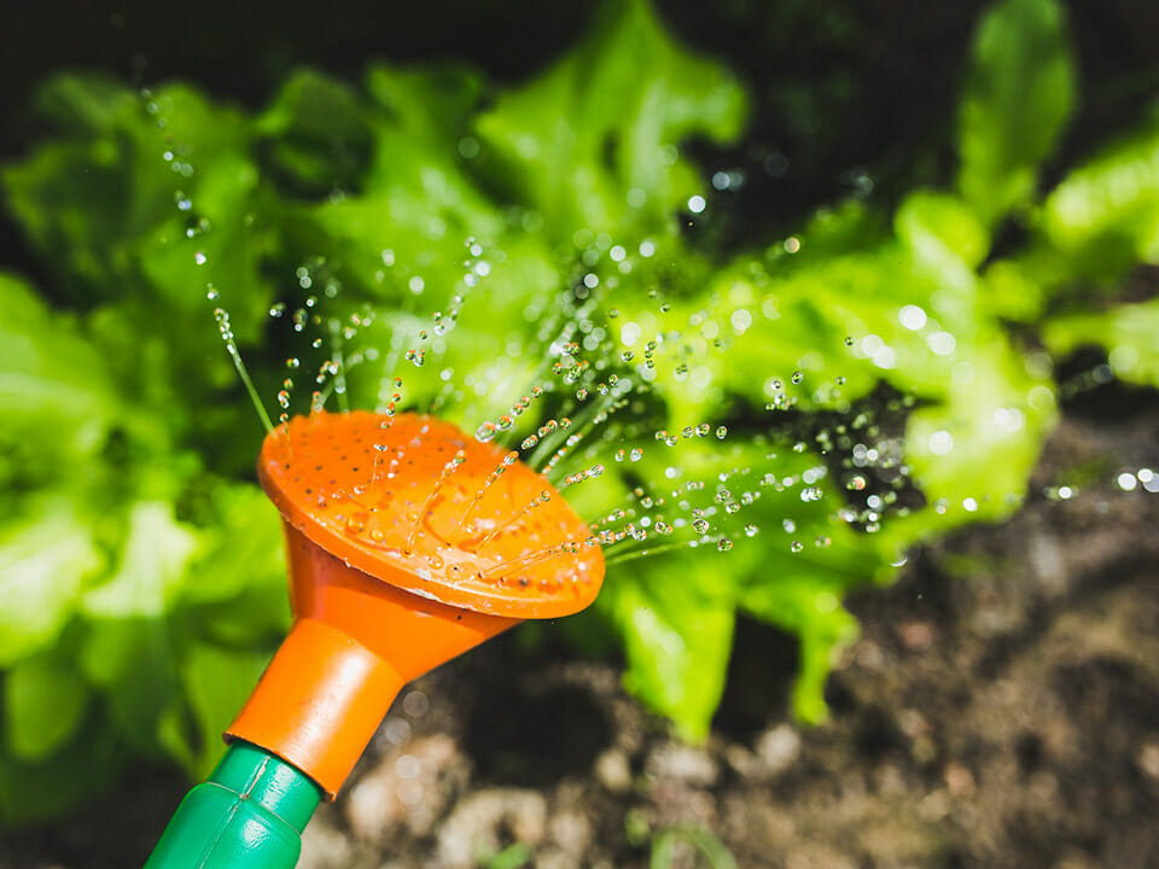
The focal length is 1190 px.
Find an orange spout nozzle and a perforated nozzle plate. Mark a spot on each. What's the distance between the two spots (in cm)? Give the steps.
Orange spout nozzle: pixel (397, 571), depth ≈ 28.1 cm
Perforated nozzle plate: pixel (454, 523), depth ≈ 29.7 cm
Difference in the image plane ≈ 1.5 cm
Depth difference = 29.7 − 28.1 = 1.6 cm
Straight-line distance = √(difference in the image plane² + depth difference²) = √(1.5² + 1.6²) = 2.2 cm
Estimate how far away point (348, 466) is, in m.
0.302
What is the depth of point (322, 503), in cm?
28.8
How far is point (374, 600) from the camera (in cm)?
30.0
